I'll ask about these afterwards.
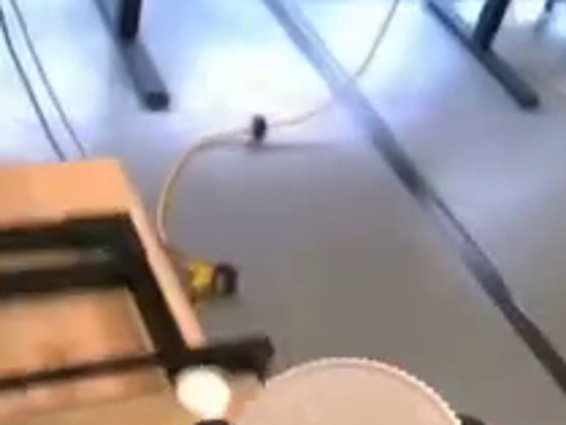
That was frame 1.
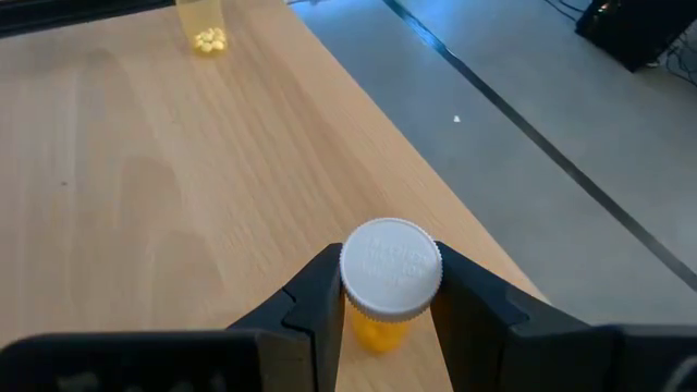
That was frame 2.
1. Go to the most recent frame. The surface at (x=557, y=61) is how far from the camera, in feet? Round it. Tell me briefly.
It's roughly 7 feet from the lens.
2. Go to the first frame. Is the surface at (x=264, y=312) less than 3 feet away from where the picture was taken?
No.
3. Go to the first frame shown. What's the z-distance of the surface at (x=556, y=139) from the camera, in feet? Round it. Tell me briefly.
10 feet from the camera.
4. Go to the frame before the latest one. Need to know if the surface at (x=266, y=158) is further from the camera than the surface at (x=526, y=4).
No.
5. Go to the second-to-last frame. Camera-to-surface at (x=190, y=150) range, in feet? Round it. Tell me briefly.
8 feet, roughly.
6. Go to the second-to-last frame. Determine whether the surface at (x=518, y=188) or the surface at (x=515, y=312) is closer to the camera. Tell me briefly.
The surface at (x=515, y=312) is nearer.
